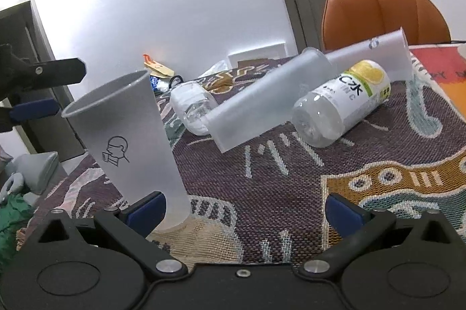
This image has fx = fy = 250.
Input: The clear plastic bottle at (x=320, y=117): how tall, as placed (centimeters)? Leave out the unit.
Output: 6.0
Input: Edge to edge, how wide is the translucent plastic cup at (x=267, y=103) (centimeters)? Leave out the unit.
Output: 6.6
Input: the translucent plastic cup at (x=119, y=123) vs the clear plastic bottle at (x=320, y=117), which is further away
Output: clear plastic bottle
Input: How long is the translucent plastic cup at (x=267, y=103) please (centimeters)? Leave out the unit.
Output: 18.5
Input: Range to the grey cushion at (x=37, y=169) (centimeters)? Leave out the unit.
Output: 122.5
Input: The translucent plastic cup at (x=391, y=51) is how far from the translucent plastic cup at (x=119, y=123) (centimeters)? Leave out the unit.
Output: 35.0
